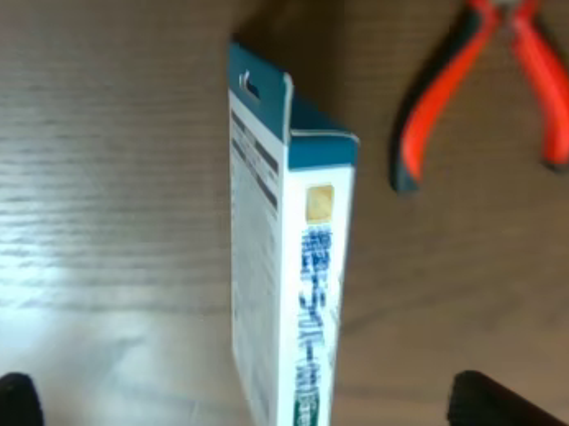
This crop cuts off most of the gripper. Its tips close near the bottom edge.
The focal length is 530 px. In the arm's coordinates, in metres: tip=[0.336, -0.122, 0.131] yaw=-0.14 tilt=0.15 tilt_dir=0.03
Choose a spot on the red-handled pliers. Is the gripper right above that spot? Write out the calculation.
Red-handled pliers: pixel (499, 0)
Spot straight below the gripper: (188, 172)
Error right in the picture ≈ 0.117 m
Error up in the picture ≈ 0.068 m
Picture right, in the arm's axes = (cos(yaw), sin(yaw)) = (cos(-0.14), sin(-0.14)) = (0.990, -0.140)
Picture up, in the arm's axes = (-sin(yaw), cos(yaw)) = (0.140, 0.990)
Move = error right * picture right + error up * picture up = 0.117 * (0.990, -0.140) + 0.068 * (0.140, 0.990) = (0.125, 0.051) m
New position = tip + move = (0.336, -0.122) + (0.125, 0.051) = (0.461, -0.071) m
Length of the move = sqrt(0.125^2 + 0.051^2) = 0.135 m
Lined up (within 0.02 m)? 0.135 >= 0.02, so no
